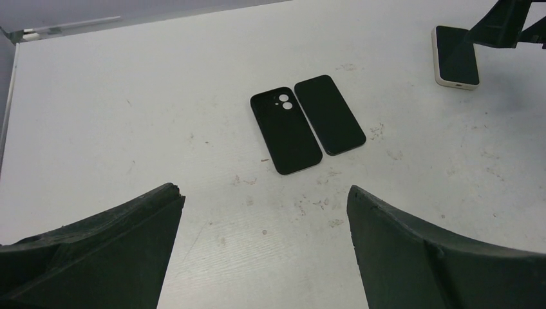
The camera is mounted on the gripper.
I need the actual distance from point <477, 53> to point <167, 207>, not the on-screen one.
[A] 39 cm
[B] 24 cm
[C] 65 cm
C
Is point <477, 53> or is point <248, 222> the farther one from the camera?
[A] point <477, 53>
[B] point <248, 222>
A
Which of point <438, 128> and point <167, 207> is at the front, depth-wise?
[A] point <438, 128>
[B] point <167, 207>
B
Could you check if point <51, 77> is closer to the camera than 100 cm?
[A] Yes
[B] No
A
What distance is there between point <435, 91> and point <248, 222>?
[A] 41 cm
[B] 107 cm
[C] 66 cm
A
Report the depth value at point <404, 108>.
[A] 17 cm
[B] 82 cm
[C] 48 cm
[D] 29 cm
C
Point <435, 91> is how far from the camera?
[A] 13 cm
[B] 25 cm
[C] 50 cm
C
